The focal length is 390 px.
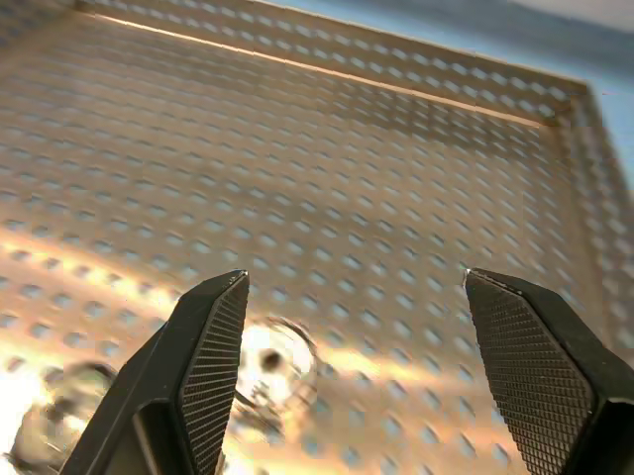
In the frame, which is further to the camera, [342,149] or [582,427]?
[342,149]

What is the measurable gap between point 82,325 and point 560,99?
36.4cm

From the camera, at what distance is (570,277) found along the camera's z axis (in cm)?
23.5

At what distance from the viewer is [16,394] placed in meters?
0.16

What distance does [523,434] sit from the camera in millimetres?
76

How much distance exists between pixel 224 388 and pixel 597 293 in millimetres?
241

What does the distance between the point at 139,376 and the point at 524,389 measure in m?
0.07

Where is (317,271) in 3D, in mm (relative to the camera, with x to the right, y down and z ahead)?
(4, 19, 216)

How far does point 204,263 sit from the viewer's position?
0.21 m

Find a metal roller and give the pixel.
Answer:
[269, 364]

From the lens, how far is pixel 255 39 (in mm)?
317

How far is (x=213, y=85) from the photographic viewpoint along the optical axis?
30.3cm

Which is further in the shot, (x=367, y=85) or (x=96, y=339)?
(x=367, y=85)

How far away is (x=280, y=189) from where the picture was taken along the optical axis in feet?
0.82

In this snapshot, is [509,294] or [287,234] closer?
[509,294]

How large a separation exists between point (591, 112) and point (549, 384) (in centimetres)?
30.7

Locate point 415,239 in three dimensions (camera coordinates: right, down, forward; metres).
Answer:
(0.064, 0.001, 0.238)

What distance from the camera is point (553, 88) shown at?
0.999ft
